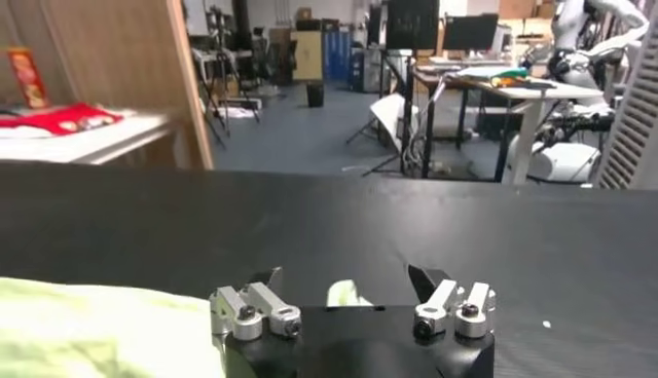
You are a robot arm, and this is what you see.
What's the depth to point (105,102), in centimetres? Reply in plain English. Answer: About 142.4cm from the camera.
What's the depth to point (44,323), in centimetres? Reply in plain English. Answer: About 28.9cm from the camera.
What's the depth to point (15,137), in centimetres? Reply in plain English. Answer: About 85.6cm from the camera.
